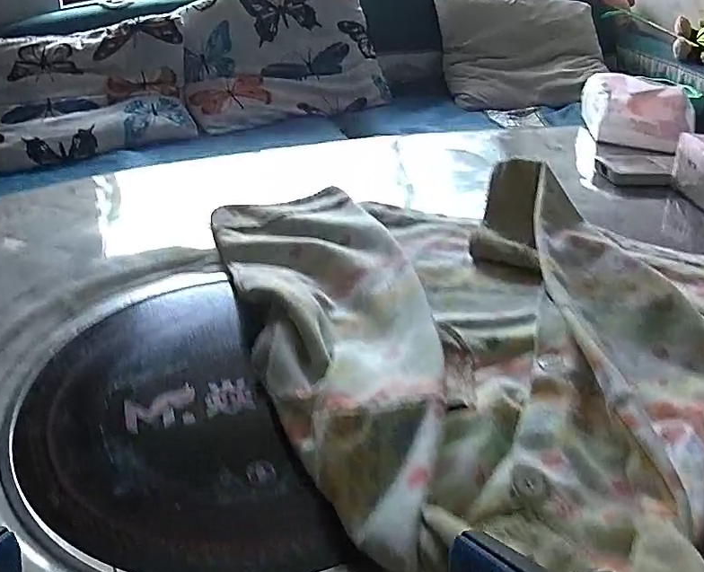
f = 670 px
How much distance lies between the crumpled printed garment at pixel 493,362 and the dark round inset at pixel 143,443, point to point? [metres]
Around 0.18 meters

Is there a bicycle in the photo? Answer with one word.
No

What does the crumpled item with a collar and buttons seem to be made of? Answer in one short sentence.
It seems to be made of soft fabric.

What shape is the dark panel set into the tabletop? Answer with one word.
Round

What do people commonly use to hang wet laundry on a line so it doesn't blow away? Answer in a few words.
Clothes pegs or clothespins

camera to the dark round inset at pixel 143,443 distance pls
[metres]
Around 0.29 meters

